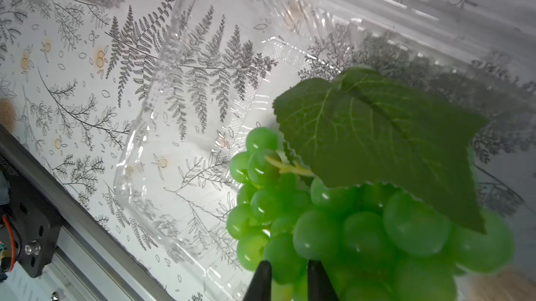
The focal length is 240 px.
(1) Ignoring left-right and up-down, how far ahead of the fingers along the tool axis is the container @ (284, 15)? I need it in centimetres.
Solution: 10.5cm
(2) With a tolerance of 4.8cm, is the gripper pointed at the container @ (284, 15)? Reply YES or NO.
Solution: NO
